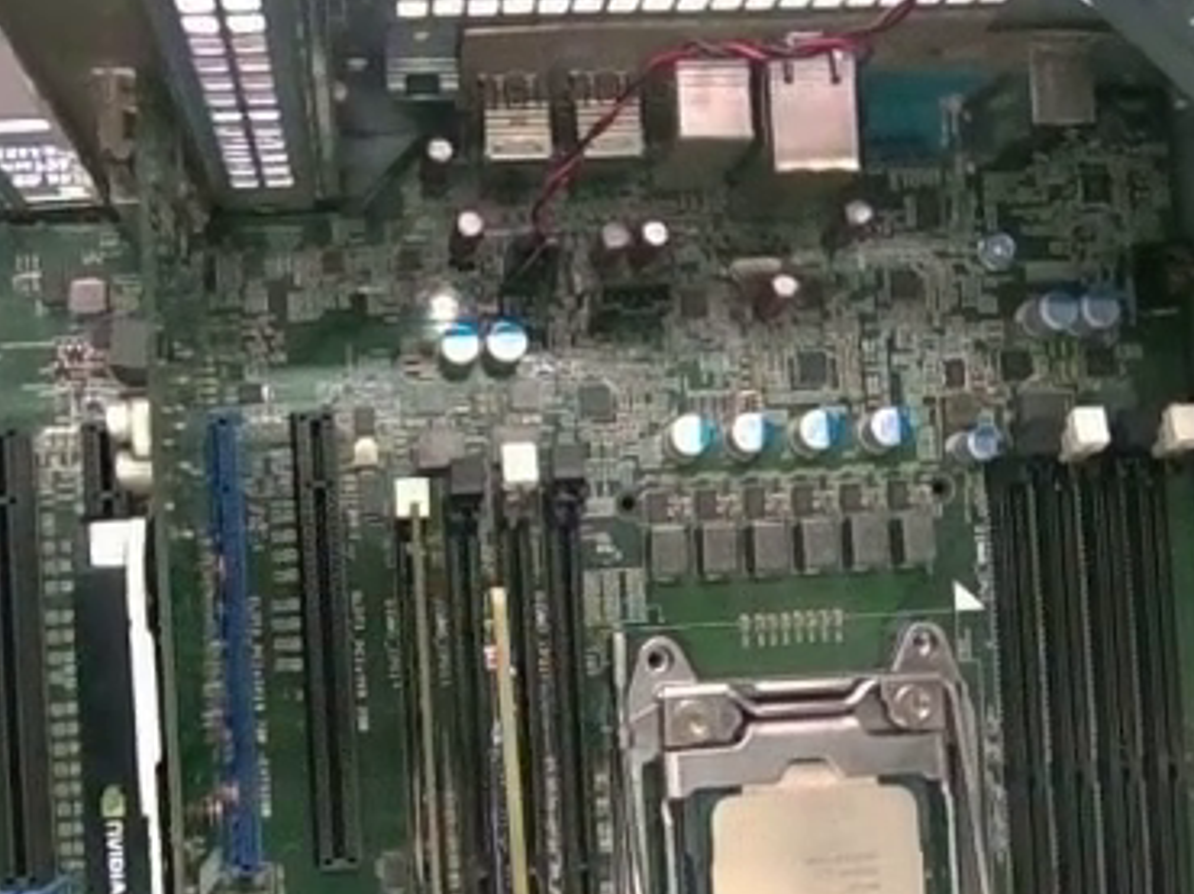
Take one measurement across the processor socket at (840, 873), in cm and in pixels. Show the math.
Physical span ~ 7.5 cm
Endpoints: (627, 884), (985, 867)
Span in pixels = sqrt((985 - 627)**2 + (884 - 867)**2) = 358 px
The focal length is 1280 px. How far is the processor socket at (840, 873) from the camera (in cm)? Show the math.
Distance = focal length * physical span / span in pixels = 1280 * 7.5 / 358 = 26.8 cm
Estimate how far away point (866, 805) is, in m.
0.26
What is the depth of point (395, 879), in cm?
25.9
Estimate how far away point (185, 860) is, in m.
0.19
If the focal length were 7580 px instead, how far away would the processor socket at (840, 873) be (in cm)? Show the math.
Distance = focal length * physical span / span in pixels = 7580 * 7.5 / 358 = 158.8 cm
